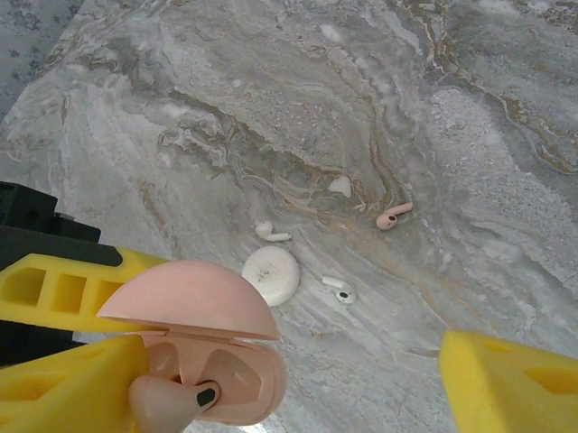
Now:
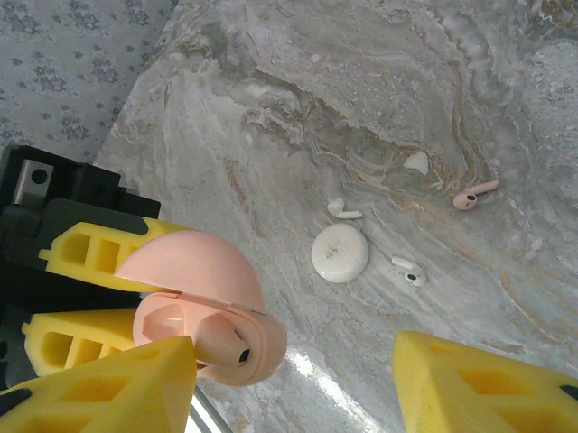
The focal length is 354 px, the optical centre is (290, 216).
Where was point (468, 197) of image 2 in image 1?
[389, 217]
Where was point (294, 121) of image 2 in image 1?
[217, 143]
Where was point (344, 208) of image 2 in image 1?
[273, 231]
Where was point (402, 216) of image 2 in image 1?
[329, 236]
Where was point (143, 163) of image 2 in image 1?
[33, 184]
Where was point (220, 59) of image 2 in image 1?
[131, 76]
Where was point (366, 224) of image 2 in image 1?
[295, 245]
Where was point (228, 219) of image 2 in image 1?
[144, 246]
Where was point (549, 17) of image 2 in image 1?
[440, 67]
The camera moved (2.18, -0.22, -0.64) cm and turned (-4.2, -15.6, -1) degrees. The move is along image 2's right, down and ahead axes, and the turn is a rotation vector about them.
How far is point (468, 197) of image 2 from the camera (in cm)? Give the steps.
In image 1: (389, 217)
Lens distortion: small
Without the rotation = (389, 217) rotated by (4.2, 15.6, 1) degrees = (505, 192)
Parallax in x = 505 - 468 = 37 px
Pixels from centre = 505 - 290 = 215 px
Depth = (focal length * move right - pixels from centre * move ahead) / parallax = (354 * 2.18 - 215 * (-0.64)) / 37 = (771.72 - (-137.6)) / 37 = 909.32 / 37 = 24.6 cm
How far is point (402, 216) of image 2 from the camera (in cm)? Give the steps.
In image 1: (329, 236)
Lens distortion: small
Without the rotation = (329, 236) rotated by (4.2, 15.6, 1) degrees = (432, 212)
Parallax in x = 432 - 402 = 30 px
Pixels from centre = 432 - 290 = 142 px
Depth = (focal length * move right - pixels from centre * move ahead) / parallax = (354 * 2.18 - 142 * (-0.64)) / 30 = (771.72 - (-90.88)) / 30 = 862.6 / 30 = 28.8 cm
